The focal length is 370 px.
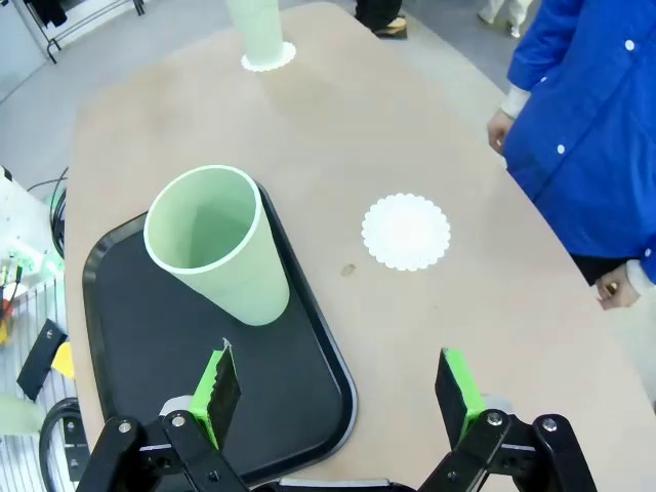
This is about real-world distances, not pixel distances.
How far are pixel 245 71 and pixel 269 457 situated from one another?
54.1 cm

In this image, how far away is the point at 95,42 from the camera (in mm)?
2464

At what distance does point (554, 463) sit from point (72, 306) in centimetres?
50.0

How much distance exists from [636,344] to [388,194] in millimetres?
1346

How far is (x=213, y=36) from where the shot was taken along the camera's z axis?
0.610 meters

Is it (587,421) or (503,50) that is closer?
(587,421)

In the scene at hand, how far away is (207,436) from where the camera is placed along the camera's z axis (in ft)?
0.280

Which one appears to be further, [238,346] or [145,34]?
[145,34]

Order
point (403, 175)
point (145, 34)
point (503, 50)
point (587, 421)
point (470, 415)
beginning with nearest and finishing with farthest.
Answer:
point (470, 415), point (587, 421), point (403, 175), point (503, 50), point (145, 34)

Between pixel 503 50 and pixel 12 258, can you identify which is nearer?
pixel 12 258

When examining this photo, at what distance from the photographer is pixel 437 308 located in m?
0.350

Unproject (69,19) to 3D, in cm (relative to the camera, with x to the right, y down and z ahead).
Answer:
(-258.6, -231.0, 242.3)

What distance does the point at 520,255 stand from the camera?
362 mm

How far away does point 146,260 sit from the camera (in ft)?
1.317

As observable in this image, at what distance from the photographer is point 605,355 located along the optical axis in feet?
1.001

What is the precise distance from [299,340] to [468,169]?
274 mm

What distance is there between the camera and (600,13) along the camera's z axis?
298 mm

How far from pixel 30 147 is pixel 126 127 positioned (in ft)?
7.942

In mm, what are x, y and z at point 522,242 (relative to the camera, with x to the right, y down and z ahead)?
(205, -15, 367)

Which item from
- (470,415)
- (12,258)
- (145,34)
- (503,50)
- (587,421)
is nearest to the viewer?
(470,415)

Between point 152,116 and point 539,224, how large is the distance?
1.892 ft

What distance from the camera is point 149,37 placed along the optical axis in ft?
7.441

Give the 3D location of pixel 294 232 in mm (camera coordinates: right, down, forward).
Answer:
(-42, -26, 403)
